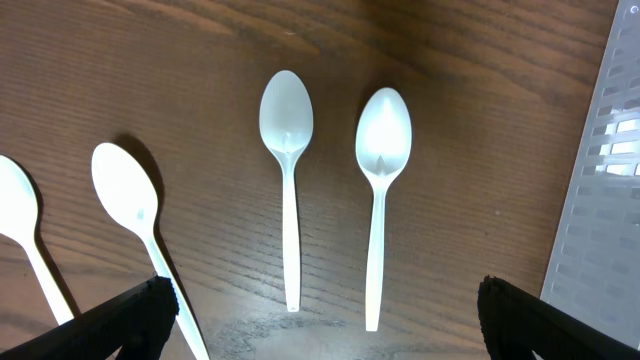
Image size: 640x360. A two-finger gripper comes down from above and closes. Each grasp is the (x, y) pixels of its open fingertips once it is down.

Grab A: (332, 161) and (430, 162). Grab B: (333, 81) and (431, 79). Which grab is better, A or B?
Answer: A

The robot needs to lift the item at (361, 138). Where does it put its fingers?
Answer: [[339, 140], [423, 142]]

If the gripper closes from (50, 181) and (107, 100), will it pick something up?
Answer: No

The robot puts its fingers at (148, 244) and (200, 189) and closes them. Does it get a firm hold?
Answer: No

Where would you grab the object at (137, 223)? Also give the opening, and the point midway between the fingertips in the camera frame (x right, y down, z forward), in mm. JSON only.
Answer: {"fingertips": [[100, 220], [163, 162]], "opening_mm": 62, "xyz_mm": [-135, 8, 229]}

